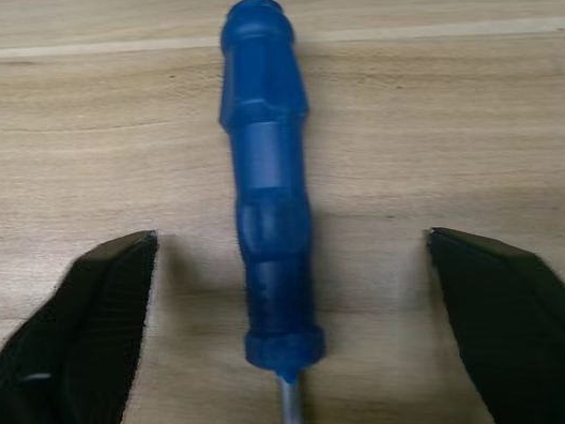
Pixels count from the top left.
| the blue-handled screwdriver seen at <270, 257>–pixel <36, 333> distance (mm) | 49 |
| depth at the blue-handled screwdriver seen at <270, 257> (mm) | 96 |
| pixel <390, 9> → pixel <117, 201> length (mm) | 95 |
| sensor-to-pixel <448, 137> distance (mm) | 113 |
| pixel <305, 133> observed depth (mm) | 116 |
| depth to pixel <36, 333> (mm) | 61 |
